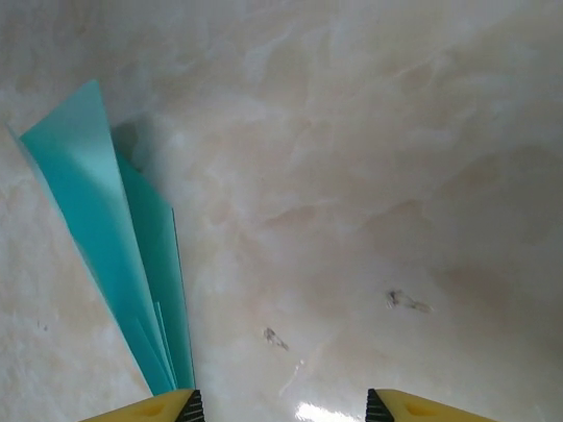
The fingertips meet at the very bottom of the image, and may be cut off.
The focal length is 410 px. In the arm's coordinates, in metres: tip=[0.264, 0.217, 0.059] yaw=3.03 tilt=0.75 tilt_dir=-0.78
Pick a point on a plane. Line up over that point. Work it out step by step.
Plane: at (116, 250)
Going straight down, the gripper lands at: (375, 359)
Gap right in the image: about -0.118 m
Gap up in the image: about 0.036 m
Image right, in the arm's axes = (cos(yaw), sin(yaw)) = (cos(3.03), sin(3.03)) = (-0.994, 0.111)
Image up, in the arm's axes = (-sin(yaw), cos(yaw)) = (-0.111, -0.994)
Move = gap right * image right + gap up * image up = -0.118 * (-0.994, 0.111) + 0.036 * (-0.111, -0.994) = (0.113, -0.049) m
Target = tip + move = (0.264, 0.217) + (0.113, -0.049) = (0.377, 0.168) m
Distance to move = sqrt(0.113^2 + (-0.049)^2) = 0.123 m
Lined up to begin with (within 0.02 m)? 0.123 >= 0.02, so no
